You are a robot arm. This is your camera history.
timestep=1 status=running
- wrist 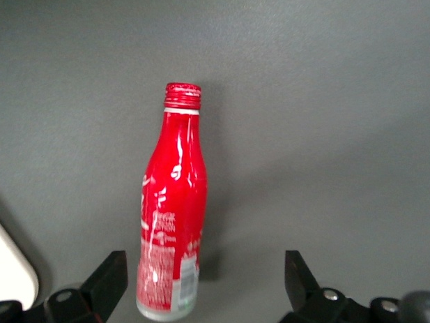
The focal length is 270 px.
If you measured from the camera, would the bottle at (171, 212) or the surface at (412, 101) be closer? the bottle at (171, 212)
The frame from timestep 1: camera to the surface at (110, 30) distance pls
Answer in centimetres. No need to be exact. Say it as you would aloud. twenty-two centimetres
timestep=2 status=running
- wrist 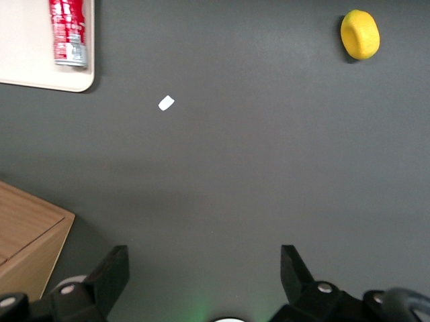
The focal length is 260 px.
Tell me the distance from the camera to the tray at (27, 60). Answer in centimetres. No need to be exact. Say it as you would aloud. forty-eight centimetres
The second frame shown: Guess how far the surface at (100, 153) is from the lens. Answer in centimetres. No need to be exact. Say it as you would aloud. fifty-three centimetres
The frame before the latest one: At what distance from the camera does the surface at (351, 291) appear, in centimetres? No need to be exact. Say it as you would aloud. twenty-six centimetres
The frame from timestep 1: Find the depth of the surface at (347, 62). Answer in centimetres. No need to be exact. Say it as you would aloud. twenty-three centimetres
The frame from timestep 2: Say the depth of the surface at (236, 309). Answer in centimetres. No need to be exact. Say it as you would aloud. sixty-three centimetres
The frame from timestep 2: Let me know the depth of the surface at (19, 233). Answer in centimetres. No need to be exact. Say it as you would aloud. forty-five centimetres
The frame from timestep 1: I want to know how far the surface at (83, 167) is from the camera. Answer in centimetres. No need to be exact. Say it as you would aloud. twenty-four centimetres
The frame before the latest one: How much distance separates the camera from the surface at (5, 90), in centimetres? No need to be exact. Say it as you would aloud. twenty-three centimetres
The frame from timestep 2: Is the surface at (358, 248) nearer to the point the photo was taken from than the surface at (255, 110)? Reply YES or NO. NO
